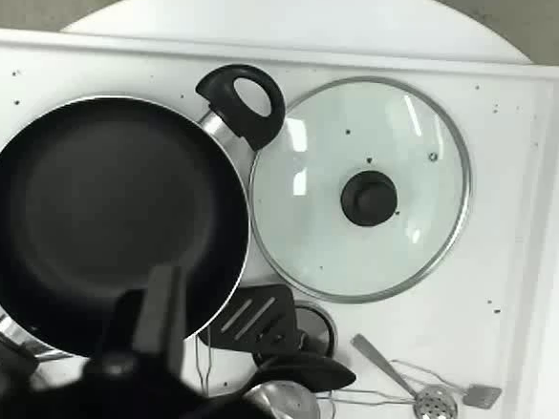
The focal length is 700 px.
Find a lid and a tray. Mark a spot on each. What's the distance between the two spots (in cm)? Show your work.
Lid: pixel (360, 190), depth ≈ 74.5 cm
Tray: pixel (517, 251), depth ≈ 80.5 cm
Difference in the image plane ≈ 20.2 cm
Depth difference = 80.5 - 74.5 = 6.0 cm
Straight-line distance = √(difference in the image plane² + depth difference²) = √(20.2² + 6.0²) = 21.1 cm
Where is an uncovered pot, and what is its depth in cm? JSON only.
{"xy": [111, 217], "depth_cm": 73.9}
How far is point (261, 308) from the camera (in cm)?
74.9
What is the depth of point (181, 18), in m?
0.737
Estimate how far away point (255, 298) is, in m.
0.751
